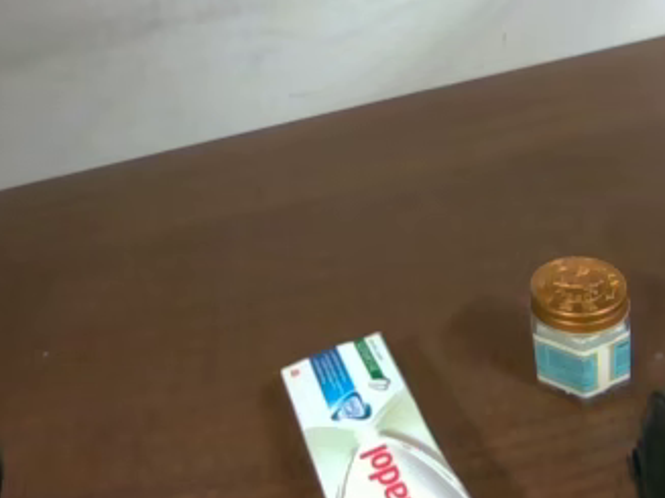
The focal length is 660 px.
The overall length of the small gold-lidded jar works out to 6.1 cm.
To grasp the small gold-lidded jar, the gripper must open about 3.9 cm.
